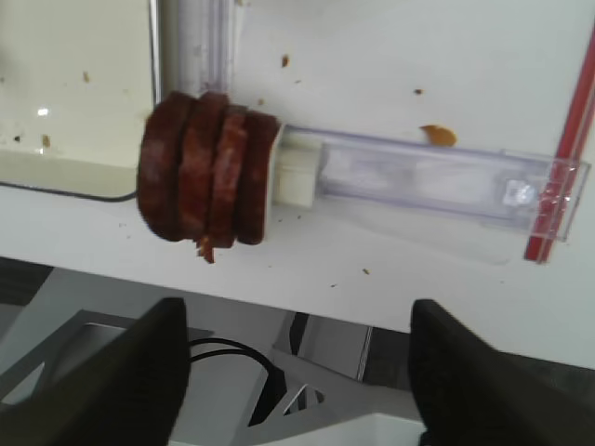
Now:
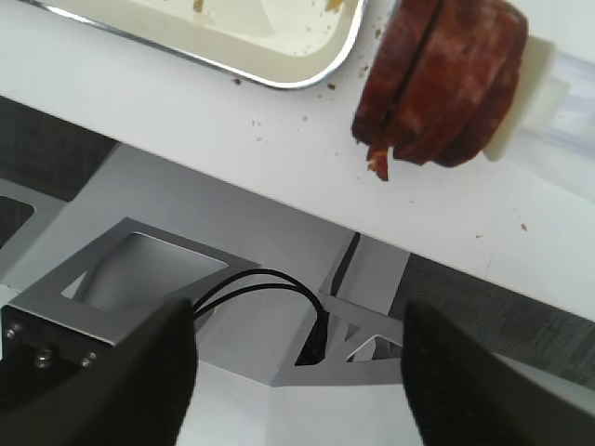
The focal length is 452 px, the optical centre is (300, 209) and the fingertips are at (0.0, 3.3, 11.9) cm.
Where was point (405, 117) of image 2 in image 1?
[184, 219]
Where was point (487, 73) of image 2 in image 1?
[231, 178]
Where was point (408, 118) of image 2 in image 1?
[187, 219]
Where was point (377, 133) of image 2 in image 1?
[180, 232]
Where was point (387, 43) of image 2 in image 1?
[141, 173]
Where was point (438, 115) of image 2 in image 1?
[210, 213]
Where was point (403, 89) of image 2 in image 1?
[175, 199]
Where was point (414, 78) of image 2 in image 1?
[179, 190]
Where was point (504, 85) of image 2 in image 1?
[256, 180]
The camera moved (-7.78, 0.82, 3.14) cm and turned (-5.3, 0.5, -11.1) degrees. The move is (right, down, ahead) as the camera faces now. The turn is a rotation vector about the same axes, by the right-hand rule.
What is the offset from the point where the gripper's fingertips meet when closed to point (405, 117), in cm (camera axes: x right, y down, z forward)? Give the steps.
Same point in image 1: (184, 219)
Lens distortion: small
With the camera's turn undone = (184, 219) rotated by (5.3, -0.5, 11.1) degrees = (184, 154)
Disparity in x = 184 − 405 = -221 px
Pixels from centre = 184 − 300 = -116 px
Depth = (focal length × move right − pixels from centre × move ahead) ÷ disparity = (452 × (-7.78) − (-116) × 3.14) ÷ (-221) = (-3516.56 − (-364.24)) ÷ (-221) = -3152.32 ÷ (-221) = 14.3 cm
Right of the camera = (x − centre x) × depth ÷ focal length = (405 − 300) × 14.3 ÷ 452 = 3.3 cm
Down from the camera = (y − centre y) × depth ÷ focal length = (117 − 209) × 14.3 ÷ 452 = -2.9 cm
From the fingertips = (right, down, depth) − fingertips = (3.3, -2.9, 14.3) − (0.0, 3.3, 11.9) = (3.3, -6.2, 2.4) cm
Between the fingers? no
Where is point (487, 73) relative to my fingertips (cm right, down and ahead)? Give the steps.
Same point in image 1: (231, 178)
Lens distortion: small
With the camera's turn undone = (231, 178) rotated by (5.3, -0.5, 11.1) degrees = (238, 122)
Disparity in x = 238 − 487 = -249 px
Pixels from centre = 238 − 300 = -62 px
Depth = (focal length × move right − pixels from centre × move ahead) ÷ disparity = (452 × (-7.78) − (-62) × 3.14) ÷ (-249) = (-3516.56 − (-194.68)) ÷ (-249) = -3321.88 ÷ (-249) = 13.3 cm
Right of the camera = (x − centre x) × depth ÷ focal length = (487 − 300) × 13.3 ÷ 452 = 5.5 cm
Down from the camera = (y − centre y) × depth ÷ focal length = (73 − 209) × 13.3 ÷ 452 = -4.0 cm
From the fingertips = (right, down, depth) − fingertips = (5.5, -4.0, 13.3) − (0.0, 3.3, 11.9) = (5.5, -7.3, 1.4) cm
Between the fingers? no
